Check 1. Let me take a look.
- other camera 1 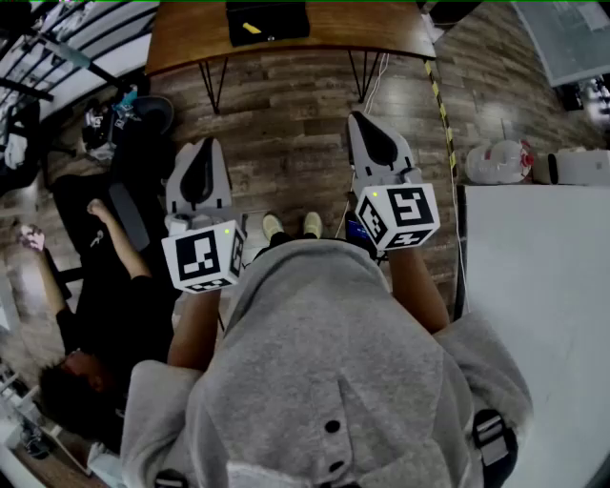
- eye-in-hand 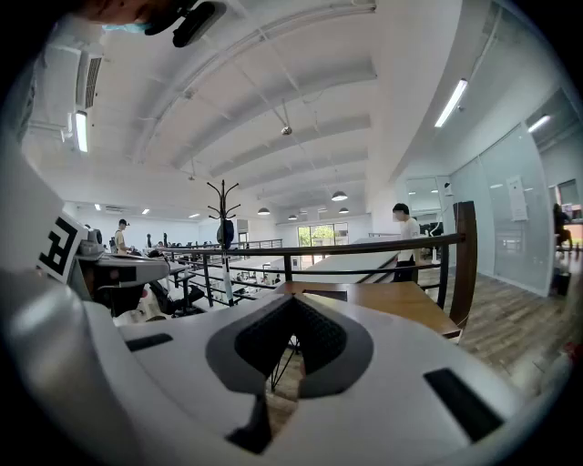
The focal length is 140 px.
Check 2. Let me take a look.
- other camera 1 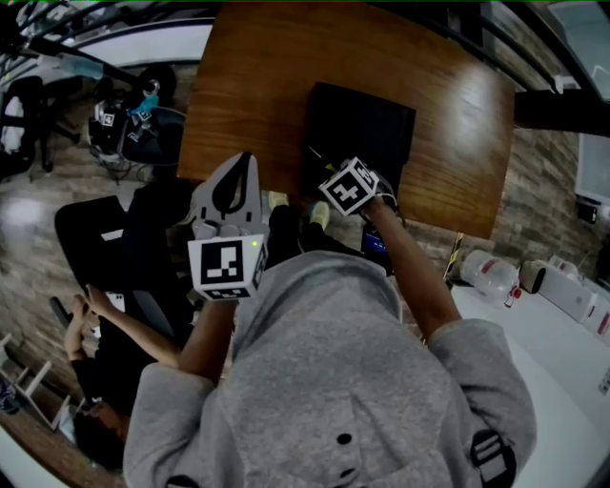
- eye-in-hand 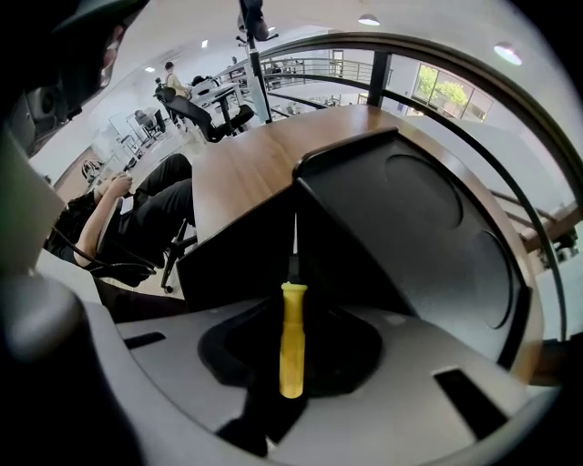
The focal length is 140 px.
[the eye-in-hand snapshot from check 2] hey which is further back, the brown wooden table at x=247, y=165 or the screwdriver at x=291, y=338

the brown wooden table

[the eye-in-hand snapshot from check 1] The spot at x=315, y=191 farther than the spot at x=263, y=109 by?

roughly 4.01 metres

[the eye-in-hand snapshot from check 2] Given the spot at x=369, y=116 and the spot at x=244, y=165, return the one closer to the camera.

the spot at x=244, y=165

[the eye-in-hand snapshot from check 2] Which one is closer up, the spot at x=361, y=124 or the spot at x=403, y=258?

the spot at x=403, y=258

